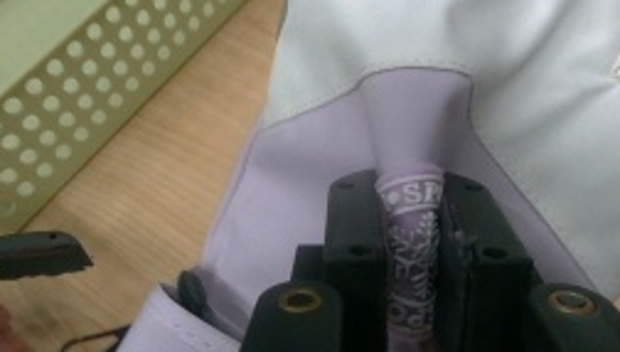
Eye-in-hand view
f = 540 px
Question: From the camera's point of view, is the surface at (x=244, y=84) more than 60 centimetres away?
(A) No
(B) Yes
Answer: A

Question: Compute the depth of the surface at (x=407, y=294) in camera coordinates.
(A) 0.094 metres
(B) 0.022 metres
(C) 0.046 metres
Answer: A

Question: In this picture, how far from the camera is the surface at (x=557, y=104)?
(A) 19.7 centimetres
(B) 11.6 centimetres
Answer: B

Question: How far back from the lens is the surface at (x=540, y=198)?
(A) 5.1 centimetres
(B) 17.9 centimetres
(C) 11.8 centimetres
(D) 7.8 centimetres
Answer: C

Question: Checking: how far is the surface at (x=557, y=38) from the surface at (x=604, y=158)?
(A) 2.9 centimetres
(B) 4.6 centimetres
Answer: A

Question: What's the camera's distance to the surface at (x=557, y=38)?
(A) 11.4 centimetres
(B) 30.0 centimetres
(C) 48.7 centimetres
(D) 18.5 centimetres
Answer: A

